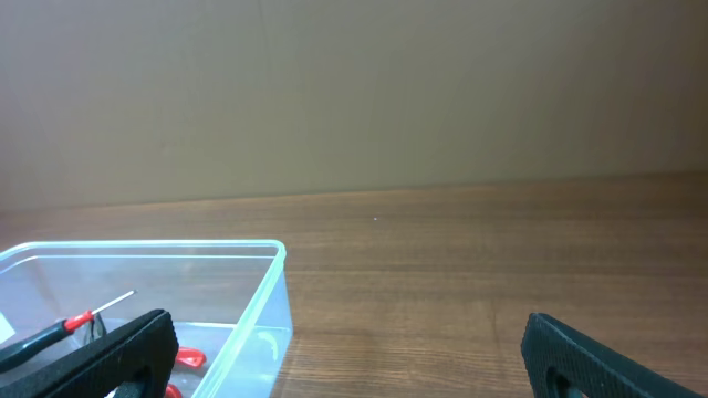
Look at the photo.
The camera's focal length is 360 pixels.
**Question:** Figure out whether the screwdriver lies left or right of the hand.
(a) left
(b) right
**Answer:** (a) left

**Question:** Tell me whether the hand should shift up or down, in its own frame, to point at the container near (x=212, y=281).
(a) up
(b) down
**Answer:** (b) down

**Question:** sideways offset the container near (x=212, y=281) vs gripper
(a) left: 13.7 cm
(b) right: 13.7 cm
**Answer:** (a) left: 13.7 cm

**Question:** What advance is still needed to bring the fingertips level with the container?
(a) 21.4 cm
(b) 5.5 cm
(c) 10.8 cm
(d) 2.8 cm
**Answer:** (a) 21.4 cm

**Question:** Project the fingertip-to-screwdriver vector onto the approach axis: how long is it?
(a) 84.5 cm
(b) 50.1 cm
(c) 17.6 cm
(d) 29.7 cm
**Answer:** (c) 17.6 cm

